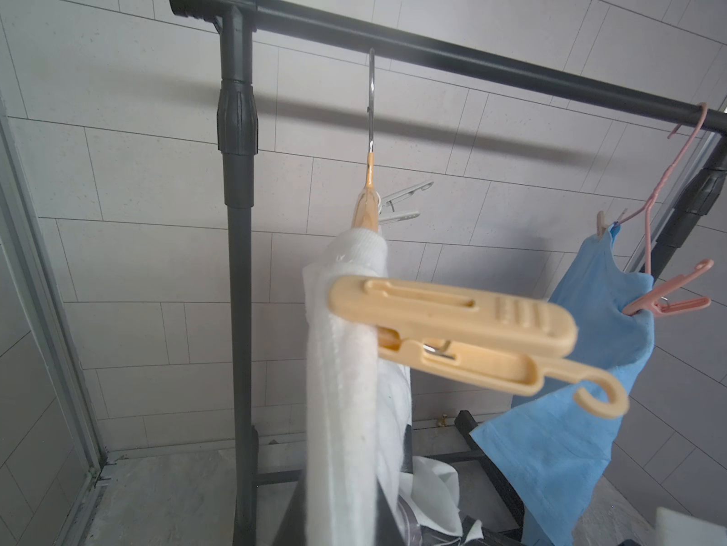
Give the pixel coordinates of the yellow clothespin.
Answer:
(447,331)

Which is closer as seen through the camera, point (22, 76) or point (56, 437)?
point (22, 76)

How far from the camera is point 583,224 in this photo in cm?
71.3

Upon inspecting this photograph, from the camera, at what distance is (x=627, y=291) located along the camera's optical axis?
1.272ft

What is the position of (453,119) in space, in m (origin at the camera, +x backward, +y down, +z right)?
(-0.530, -0.236, 0.147)

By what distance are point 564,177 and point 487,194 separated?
0.17 metres

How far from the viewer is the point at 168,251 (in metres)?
0.48

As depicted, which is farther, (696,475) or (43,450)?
(696,475)

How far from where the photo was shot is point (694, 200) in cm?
44.0

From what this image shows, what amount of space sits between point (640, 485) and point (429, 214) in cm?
80.2

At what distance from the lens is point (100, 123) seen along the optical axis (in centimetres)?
38.8

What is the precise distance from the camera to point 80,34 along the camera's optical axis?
0.35 meters

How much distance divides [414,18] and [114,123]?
43.5cm

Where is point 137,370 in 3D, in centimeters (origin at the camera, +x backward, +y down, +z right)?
(-53.9, 17.4, -43.2)

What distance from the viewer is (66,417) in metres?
0.45

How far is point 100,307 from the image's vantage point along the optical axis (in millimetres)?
475

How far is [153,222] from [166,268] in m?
0.07

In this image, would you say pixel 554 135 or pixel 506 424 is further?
pixel 554 135
